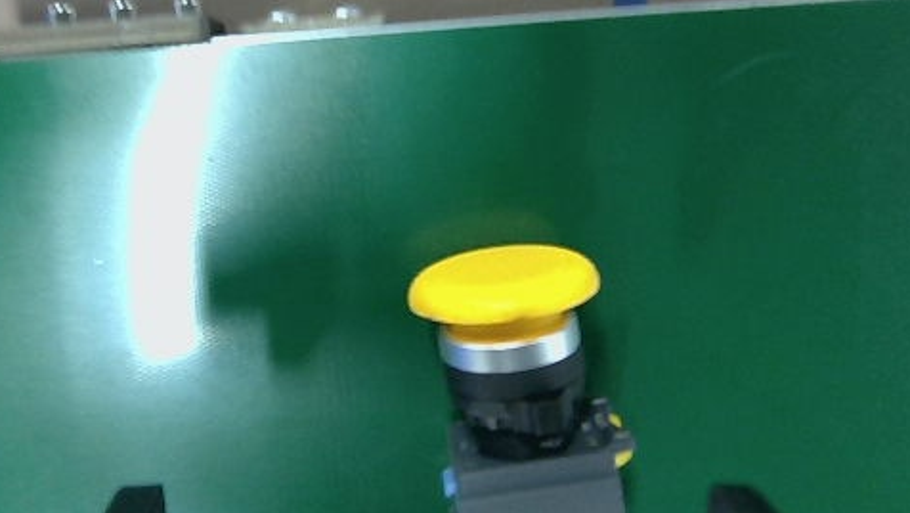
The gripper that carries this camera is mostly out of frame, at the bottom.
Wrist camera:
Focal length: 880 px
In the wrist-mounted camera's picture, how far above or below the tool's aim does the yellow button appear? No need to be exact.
0.03 meters up
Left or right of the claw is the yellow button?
Right
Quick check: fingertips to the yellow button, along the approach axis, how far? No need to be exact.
About 0.04 meters
